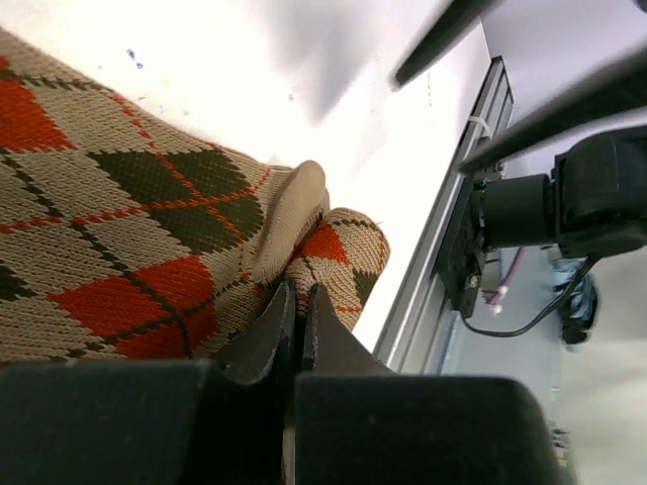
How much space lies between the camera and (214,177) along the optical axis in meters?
0.126

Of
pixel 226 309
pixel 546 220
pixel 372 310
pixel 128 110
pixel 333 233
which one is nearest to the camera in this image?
pixel 128 110

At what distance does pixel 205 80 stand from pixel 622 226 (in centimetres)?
28.7

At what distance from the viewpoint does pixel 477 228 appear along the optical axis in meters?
0.349

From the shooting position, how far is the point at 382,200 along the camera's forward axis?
250mm

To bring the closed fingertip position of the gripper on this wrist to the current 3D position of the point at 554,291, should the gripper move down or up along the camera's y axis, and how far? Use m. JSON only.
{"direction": "down", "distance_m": 0.072}

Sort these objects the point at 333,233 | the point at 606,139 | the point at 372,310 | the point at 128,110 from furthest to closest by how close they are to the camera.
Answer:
the point at 606,139 → the point at 372,310 → the point at 333,233 → the point at 128,110

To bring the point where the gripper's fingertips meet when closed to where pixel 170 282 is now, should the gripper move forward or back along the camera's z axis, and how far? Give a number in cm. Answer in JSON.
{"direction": "back", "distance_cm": 3.6}

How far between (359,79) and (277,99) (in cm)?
8.0

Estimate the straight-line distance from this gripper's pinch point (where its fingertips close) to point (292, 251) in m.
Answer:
0.019

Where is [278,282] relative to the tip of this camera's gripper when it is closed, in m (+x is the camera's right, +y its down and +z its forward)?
(-0.011, -0.003, 0.005)

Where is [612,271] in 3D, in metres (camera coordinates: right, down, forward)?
(0.576, 0.052, 0.777)

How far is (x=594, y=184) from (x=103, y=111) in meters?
0.309

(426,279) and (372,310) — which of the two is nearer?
(372,310)

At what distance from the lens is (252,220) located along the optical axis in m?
0.138

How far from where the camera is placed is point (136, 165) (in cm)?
11.0

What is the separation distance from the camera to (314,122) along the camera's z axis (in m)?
0.199

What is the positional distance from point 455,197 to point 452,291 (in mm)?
85

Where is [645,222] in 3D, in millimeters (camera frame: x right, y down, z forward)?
(224, -15, 271)

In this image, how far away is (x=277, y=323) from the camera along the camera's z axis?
3.99 inches

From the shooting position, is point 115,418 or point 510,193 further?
point 510,193

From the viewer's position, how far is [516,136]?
12.4cm

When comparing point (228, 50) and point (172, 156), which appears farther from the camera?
point (228, 50)

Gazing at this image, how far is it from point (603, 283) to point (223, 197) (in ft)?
2.939

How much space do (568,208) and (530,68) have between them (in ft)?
1.094

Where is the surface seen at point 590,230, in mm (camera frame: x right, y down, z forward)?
(198, -10, 288)

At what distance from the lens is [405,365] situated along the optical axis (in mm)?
253
